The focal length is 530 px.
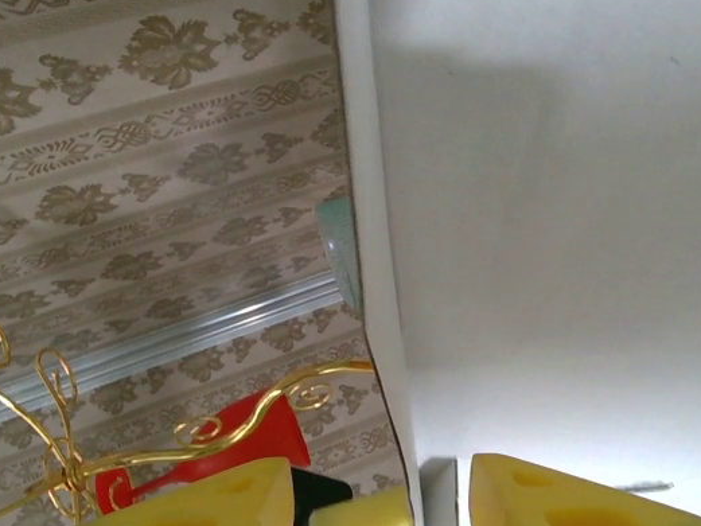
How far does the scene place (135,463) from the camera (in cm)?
37.7

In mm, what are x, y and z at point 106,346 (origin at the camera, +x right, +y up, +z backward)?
(-365, -125, -797)

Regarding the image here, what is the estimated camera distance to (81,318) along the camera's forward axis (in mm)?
700

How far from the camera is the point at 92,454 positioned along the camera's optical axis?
77.1 cm

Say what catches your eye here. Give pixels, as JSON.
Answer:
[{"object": "paper box", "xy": [587, 203]}]

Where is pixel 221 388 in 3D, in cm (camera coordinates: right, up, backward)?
(-19.9, -19.3, -81.3)

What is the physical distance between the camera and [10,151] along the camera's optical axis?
0.427 meters

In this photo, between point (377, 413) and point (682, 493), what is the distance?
0.652 meters

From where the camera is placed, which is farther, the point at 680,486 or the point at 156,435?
the point at 156,435

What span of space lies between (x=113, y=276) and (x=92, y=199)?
15.6 centimetres

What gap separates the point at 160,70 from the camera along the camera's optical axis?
1.350ft

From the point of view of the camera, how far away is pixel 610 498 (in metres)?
0.069

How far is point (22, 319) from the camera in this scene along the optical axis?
2.129 feet

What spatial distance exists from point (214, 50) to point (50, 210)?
8.98 inches

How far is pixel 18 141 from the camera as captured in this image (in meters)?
0.422

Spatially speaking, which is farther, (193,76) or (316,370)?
(193,76)

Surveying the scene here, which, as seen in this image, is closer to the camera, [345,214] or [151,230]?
[345,214]

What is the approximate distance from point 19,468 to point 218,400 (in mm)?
295
